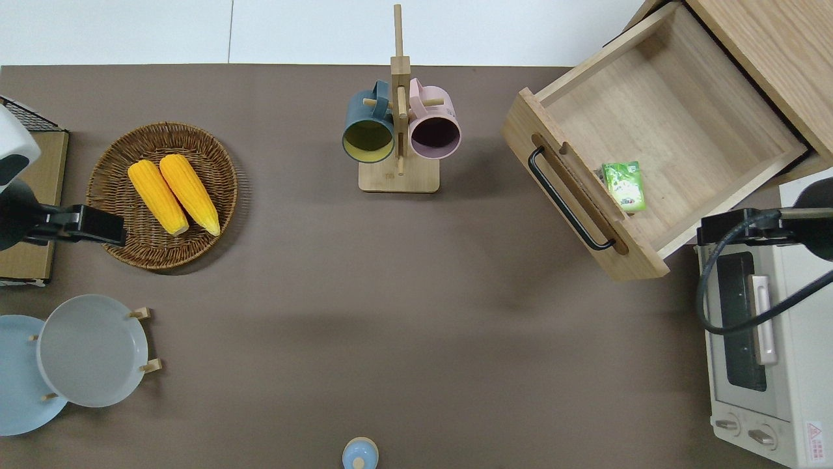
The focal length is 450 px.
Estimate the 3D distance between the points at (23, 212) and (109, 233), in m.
0.074
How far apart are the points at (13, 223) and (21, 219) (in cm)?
0.7
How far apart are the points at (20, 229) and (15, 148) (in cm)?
9.3
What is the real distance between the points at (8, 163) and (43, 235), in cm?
11.9
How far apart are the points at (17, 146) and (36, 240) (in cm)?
13.1
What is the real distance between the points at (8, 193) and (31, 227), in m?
0.038
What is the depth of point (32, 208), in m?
0.411
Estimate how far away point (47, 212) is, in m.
0.428
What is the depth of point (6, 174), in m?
0.355
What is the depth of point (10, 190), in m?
0.390
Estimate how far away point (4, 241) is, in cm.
39.8
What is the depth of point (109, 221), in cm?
47.8
